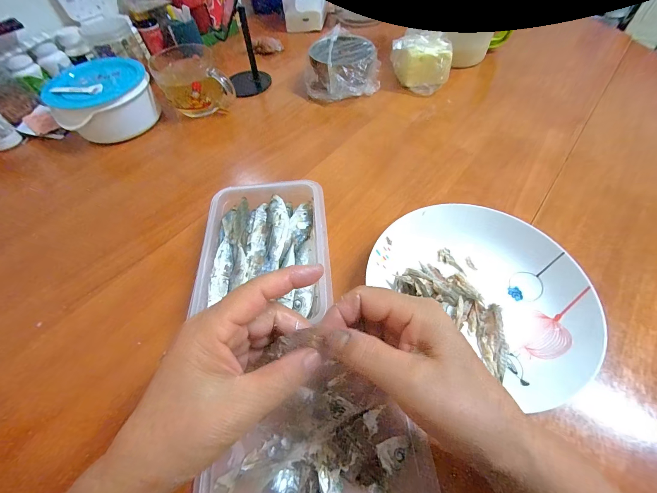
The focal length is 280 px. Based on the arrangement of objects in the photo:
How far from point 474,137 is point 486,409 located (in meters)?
0.415

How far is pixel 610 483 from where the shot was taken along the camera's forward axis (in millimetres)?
208

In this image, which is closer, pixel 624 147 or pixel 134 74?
pixel 624 147

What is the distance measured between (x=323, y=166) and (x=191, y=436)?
1.193 ft

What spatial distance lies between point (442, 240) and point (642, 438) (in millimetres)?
222

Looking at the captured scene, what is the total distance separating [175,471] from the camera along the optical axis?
139mm

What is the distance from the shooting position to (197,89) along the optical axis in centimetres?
46.7

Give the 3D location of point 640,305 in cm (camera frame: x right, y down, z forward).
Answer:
(31.4, 6.0, 27.9)

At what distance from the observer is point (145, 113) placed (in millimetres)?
484

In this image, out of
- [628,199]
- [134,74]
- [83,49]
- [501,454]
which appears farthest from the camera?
[83,49]

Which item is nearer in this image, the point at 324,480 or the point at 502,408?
the point at 502,408

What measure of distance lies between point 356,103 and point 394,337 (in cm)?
46.6

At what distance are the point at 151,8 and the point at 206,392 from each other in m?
0.841

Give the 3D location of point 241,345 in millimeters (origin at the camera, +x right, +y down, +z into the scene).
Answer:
(-57, 65, 183)

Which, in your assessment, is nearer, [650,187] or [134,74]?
[650,187]

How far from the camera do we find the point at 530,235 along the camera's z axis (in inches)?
11.75

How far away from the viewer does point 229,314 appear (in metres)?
0.159

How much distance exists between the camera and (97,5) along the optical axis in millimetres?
568

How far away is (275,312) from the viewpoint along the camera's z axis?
0.622ft

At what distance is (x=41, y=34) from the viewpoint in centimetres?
52.8

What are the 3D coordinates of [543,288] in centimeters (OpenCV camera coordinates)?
(21.9, 4.2, 28.3)

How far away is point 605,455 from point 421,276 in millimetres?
193

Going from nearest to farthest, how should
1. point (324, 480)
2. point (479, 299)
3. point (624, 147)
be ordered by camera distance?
point (324, 480) < point (479, 299) < point (624, 147)
